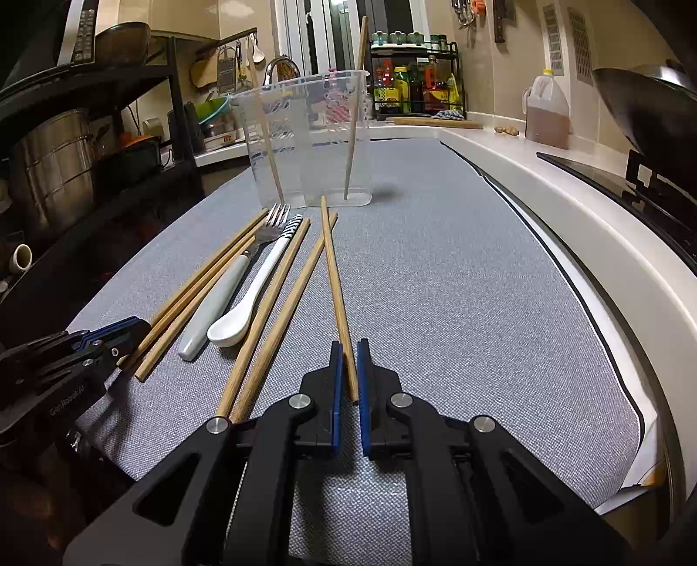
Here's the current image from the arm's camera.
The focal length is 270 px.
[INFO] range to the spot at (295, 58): 40.0 inches
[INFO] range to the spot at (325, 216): 10.3 inches
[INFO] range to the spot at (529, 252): 7.3 inches
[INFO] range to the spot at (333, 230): 9.7 inches
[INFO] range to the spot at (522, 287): 6.1 inches
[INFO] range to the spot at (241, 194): 15.7 inches
